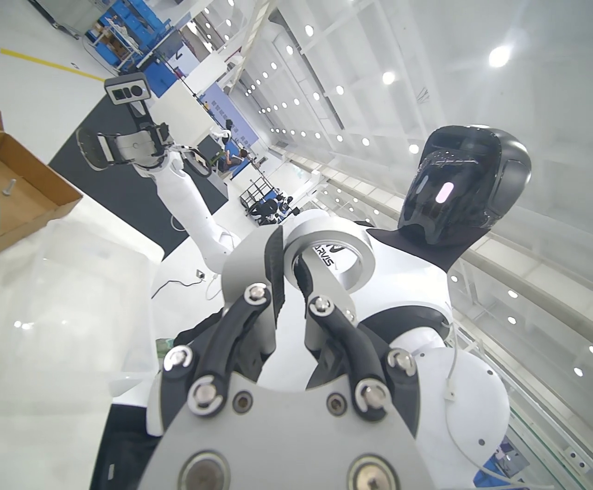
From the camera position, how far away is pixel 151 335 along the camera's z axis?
40.2 centimetres

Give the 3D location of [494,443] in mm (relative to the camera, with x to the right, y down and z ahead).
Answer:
(206, 196, 193)

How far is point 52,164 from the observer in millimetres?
1004

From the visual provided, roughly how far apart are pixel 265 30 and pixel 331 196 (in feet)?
15.73

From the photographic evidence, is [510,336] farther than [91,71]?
Yes

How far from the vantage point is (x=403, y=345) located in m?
0.30

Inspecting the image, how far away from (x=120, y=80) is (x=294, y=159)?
695.6 centimetres

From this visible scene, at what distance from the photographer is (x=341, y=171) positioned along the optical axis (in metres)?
7.10

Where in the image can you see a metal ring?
(361, 259)

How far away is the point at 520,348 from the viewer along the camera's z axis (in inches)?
181.22

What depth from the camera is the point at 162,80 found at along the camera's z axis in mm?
4897

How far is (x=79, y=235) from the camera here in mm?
424

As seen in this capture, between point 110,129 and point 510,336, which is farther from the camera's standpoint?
point 510,336

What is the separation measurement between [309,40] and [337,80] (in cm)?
105.5

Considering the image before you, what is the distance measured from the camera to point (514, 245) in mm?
4194

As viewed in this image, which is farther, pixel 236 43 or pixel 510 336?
pixel 236 43

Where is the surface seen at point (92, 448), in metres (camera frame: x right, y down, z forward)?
(-0.285, 0.292, 0.283)

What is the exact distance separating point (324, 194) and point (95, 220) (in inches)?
266.97
